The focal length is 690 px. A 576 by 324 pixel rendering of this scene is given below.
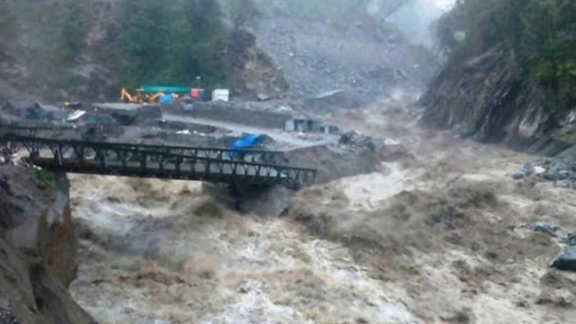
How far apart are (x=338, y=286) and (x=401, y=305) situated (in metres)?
1.89

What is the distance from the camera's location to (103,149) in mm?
23453

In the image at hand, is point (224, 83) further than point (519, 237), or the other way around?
point (224, 83)

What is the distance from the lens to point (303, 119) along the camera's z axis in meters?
44.5

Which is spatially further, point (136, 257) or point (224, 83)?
point (224, 83)

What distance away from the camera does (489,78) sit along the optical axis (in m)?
51.5

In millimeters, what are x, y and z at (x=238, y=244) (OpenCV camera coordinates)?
(-1689, 2777, 23453)

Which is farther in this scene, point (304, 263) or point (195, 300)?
point (304, 263)

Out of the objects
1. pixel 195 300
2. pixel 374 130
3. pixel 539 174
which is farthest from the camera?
pixel 374 130

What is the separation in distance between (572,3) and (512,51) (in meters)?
7.07

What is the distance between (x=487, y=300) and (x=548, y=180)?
1524 centimetres

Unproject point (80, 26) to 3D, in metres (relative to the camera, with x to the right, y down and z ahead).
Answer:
(-15.97, -10.42, 53.22)

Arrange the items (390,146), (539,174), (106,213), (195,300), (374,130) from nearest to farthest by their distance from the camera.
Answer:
(195,300) < (106,213) < (539,174) < (390,146) < (374,130)

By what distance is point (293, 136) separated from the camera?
132ft

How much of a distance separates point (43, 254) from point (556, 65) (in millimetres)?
34940

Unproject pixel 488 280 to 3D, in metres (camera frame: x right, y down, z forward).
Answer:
(6.06, 3.57, 20.92)

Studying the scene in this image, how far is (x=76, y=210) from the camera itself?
25.0m

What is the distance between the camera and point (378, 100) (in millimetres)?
66812

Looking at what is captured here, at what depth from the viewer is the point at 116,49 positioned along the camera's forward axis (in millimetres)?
53938

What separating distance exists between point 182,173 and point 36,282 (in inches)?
483

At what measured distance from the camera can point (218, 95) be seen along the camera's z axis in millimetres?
51250

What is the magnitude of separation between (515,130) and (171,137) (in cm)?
2262

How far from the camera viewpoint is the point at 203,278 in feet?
65.4
